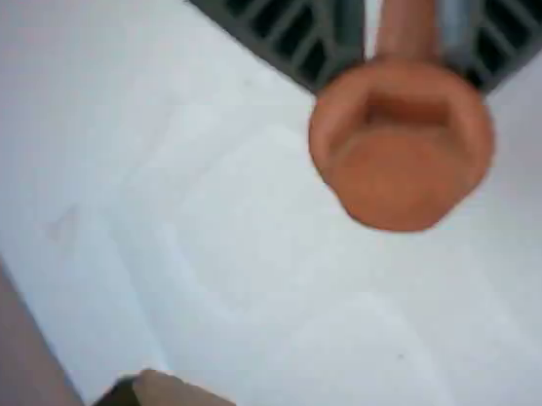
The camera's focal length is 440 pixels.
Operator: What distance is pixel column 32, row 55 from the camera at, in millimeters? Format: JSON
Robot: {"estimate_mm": 198}
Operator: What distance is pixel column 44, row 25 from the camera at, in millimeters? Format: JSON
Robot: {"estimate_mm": 195}
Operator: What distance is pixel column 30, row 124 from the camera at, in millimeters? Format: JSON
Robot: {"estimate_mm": 209}
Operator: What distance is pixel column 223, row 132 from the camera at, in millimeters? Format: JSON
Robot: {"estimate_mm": 233}
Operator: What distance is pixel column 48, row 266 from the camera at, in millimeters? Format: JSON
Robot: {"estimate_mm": 236}
